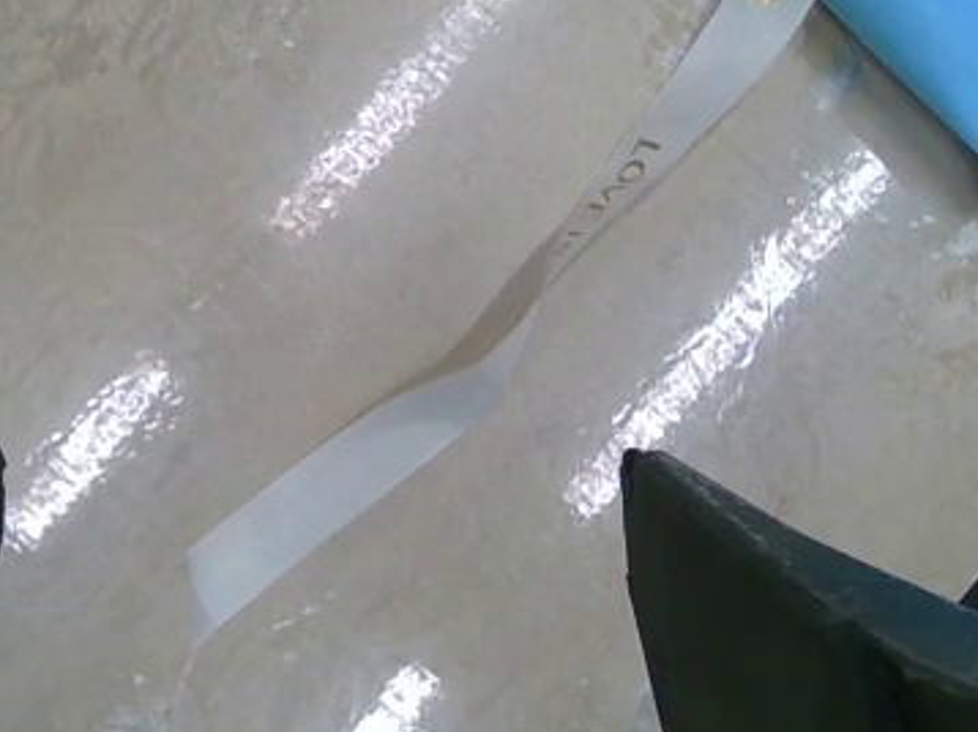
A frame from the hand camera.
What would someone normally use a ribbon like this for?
Decorating or tying gifts
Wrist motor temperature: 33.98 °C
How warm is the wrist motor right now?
The wrist motor is at 33.98 °C.
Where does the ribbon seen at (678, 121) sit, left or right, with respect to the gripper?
right
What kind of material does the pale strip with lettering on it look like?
Smooth, satin-like fabric
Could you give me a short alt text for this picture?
A twisted pale ribbon with gold-brown lettering lies on a shiny surface, with a dark gripper finger at the lower right.
